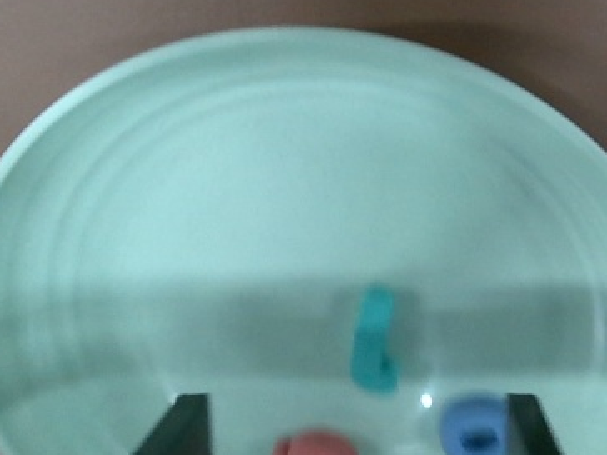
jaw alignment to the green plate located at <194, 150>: 1.7 inches left; 2.7 inches up
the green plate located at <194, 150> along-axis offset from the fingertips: 0.5 inches
